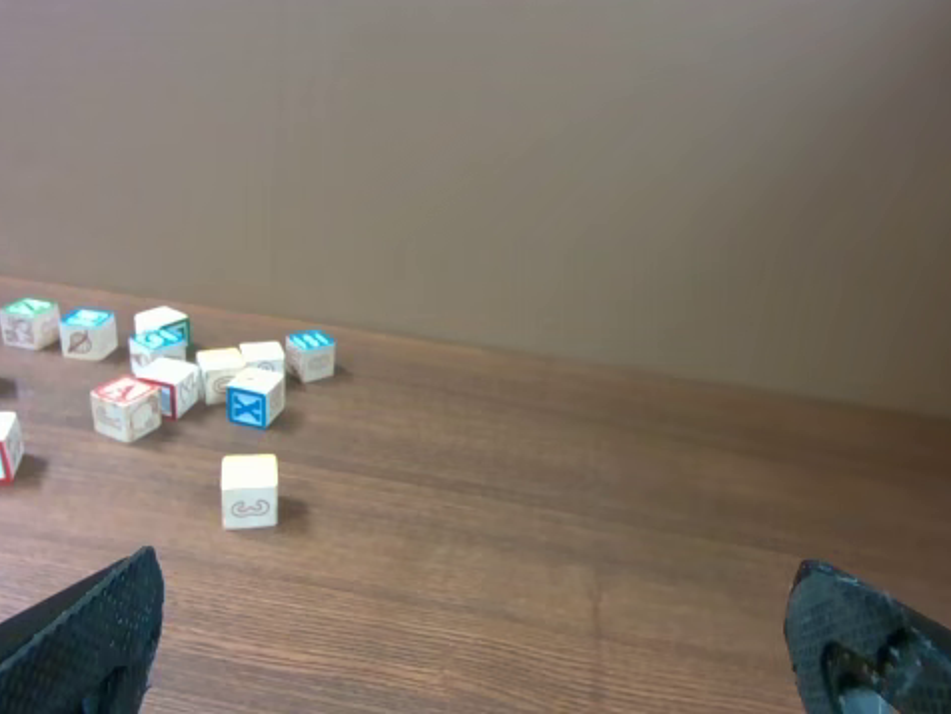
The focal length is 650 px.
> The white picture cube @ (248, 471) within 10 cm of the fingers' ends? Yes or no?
No
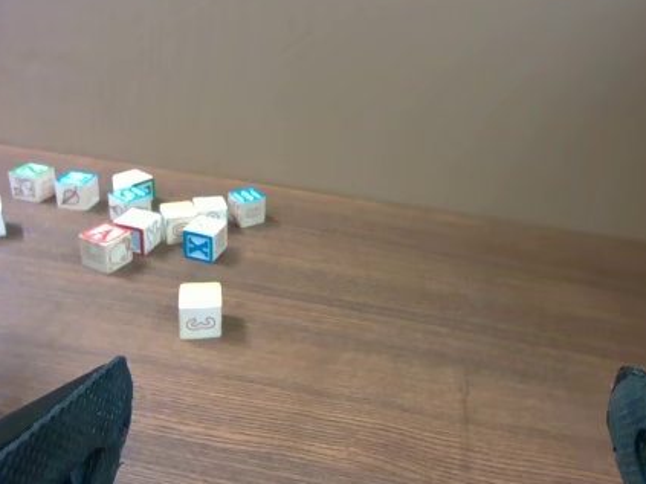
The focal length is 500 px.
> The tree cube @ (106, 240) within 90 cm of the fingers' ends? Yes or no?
Yes
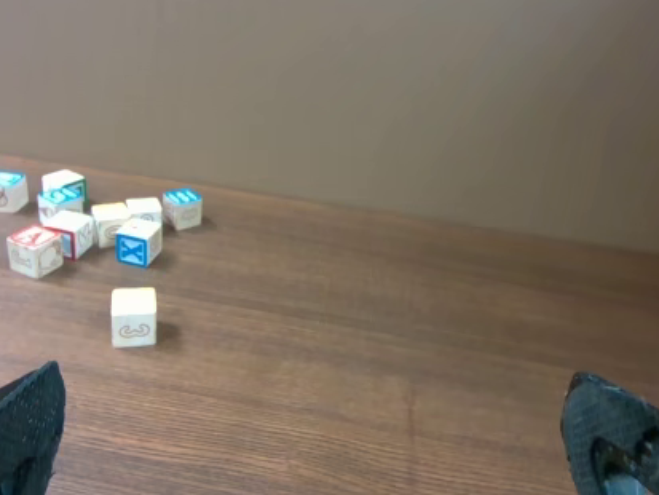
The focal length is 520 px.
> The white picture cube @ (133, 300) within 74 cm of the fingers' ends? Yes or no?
Yes
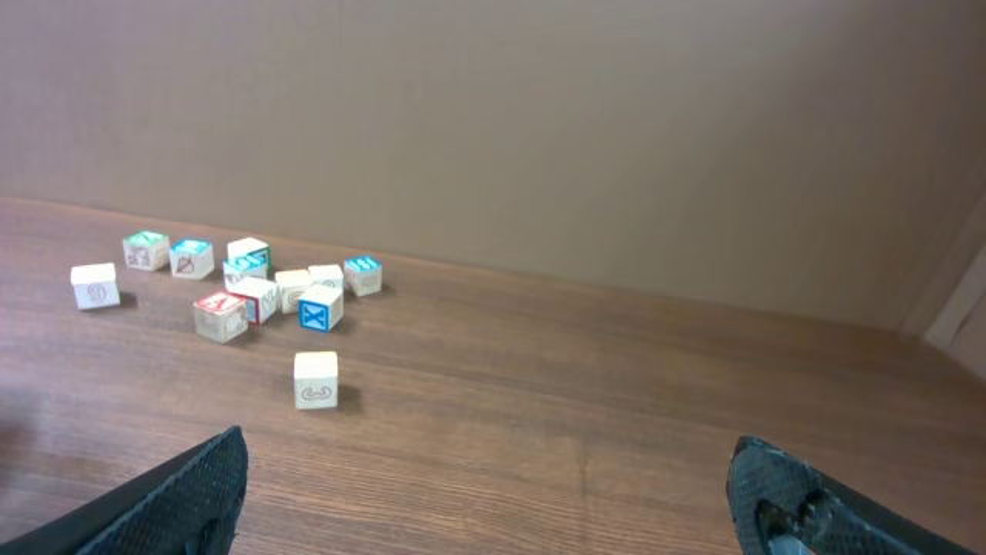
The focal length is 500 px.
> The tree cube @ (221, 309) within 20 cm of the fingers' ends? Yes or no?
No
